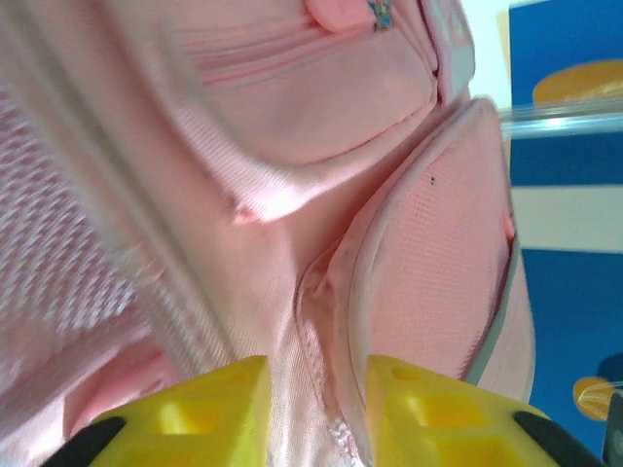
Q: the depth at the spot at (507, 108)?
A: 0.693 m
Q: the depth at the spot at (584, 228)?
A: 0.633 m
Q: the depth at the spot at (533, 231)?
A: 0.665 m
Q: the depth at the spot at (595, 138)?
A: 0.651 m
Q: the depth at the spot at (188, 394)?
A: 0.073 m
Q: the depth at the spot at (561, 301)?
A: 0.626 m
